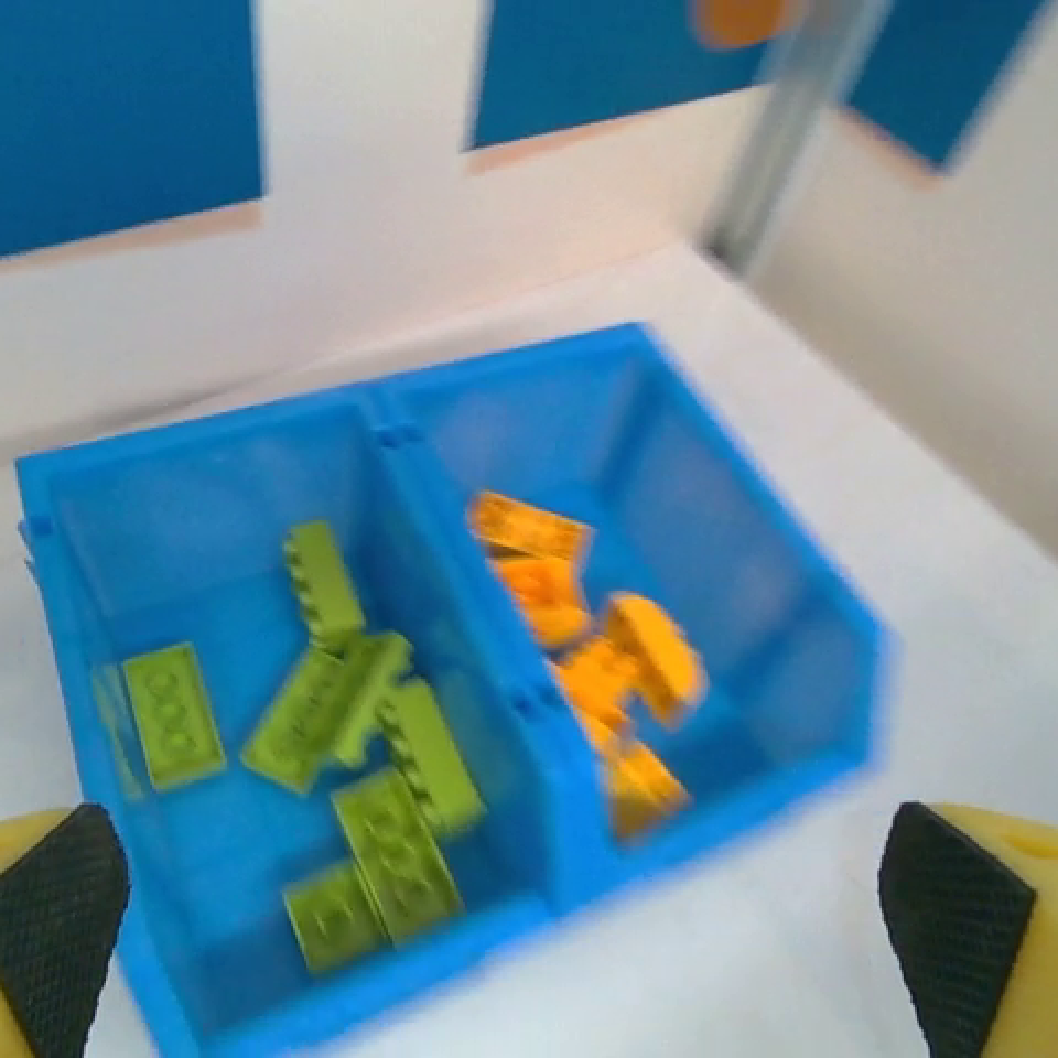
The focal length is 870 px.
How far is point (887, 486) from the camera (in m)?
0.569
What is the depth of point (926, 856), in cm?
8.5
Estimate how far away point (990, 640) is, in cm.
50.5
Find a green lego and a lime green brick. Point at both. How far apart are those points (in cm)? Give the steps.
Green lego: at (413, 726), depth ~ 38.5 cm
Lime green brick: at (331, 904), depth ~ 34.5 cm
Difference in the image plane ~ 6.9 cm
Depth difference = 38.5 - 34.5 = 4.0 cm
Distance = sqrt(difference in the image plane**2 + depth difference**2) = sqrt(6.9**2 + 4.0**2) = 8.0 cm
